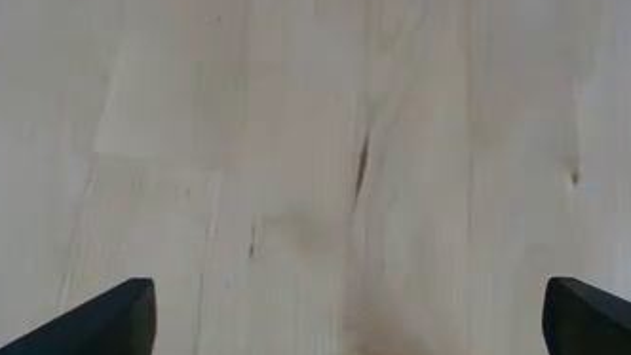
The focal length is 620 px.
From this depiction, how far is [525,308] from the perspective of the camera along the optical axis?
228mm

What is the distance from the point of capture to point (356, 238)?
0.734ft

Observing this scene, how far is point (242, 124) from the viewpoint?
0.230 meters

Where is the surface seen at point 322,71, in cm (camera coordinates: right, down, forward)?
(0.2, -4.2, 24.5)

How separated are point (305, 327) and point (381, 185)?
0.200ft

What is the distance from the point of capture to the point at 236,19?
0.246 m

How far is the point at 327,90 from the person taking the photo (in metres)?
0.243

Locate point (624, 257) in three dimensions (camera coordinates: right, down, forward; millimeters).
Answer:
(120, 31, 244)

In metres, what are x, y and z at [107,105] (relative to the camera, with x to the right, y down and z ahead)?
(-0.076, -0.026, 0.222)

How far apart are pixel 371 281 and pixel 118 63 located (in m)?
0.124

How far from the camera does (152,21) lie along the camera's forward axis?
238 mm

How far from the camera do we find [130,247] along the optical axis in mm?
206

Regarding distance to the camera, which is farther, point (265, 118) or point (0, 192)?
point (265, 118)

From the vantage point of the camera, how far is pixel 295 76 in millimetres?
242

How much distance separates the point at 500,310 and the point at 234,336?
9.7cm

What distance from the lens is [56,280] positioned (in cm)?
19.7

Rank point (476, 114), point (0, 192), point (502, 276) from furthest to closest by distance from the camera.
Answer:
point (476, 114), point (502, 276), point (0, 192)

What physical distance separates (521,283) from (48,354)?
0.193 metres

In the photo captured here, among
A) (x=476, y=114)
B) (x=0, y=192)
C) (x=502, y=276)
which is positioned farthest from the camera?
(x=476, y=114)

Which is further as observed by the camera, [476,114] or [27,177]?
[476,114]

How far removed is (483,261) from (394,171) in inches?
1.85

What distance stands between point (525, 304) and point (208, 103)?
0.457 ft

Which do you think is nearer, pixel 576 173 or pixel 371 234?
pixel 371 234
